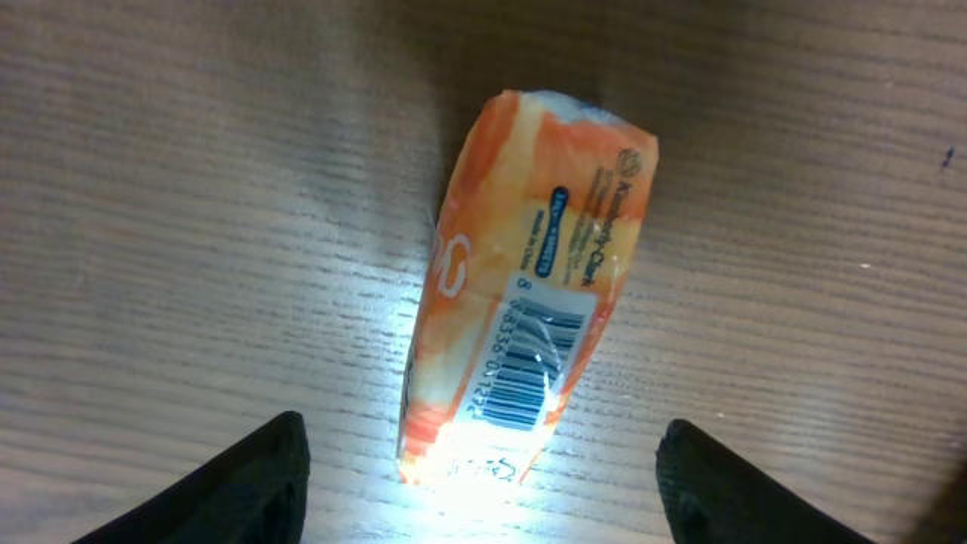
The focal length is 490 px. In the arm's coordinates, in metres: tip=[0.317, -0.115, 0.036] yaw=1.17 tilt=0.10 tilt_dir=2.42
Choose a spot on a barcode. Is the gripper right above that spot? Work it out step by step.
Barcode: at (529, 363)
Spot straight below the gripper: (481, 445)
Error right in the picture ≈ 0.007 m
Error up in the picture ≈ 0.022 m
Picture right, in the arm's axes = (cos(yaw), sin(yaw)) = (cos(1.17), sin(1.17)) = (0.390, 0.921)
Picture up, in the arm's axes = (-sin(yaw), cos(yaw)) = (-0.921, 0.390)
Move = error right × picture right + error up × picture up = 0.007 × (0.390, 0.921) + 0.022 × (-0.921, 0.390) = (-0.018, 0.015) m
Target = tip + move = (0.317, -0.115) + (-0.018, 0.015) = (0.299, -0.100) m
Distance to move = √((-0.018)² + 0.015²) = 0.023 m
Lined up (within 0.02 m)? 0.023 ≥ 0.02, so no
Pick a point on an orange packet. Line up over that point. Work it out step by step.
Orange packet: at (522, 287)
Spot straight below the gripper: (481, 445)
Error right in the picture ≈ 0.006 m
Error up in the picture ≈ 0.035 m
Picture right, in the arm's axes = (cos(yaw), sin(yaw)) = (cos(1.17), sin(1.17)) = (0.390, 0.921)
Picture up, in the arm's axes = (-sin(yaw), cos(yaw)) = (-0.921, 0.390)
Move = error right × picture right + error up × picture up = 0.006 × (0.390, 0.921) + 0.035 × (-0.921, 0.390) = (-0.030, 0.019) m
Target = tip + move = (0.317, -0.115) + (-0.030, 0.019) = (0.287, -0.096) m
Distance to move = √((-0.030)² + 0.019²) = 0.036 m
Already lined up (within 0.02 m)? 0.036 ≥ 0.02, so no
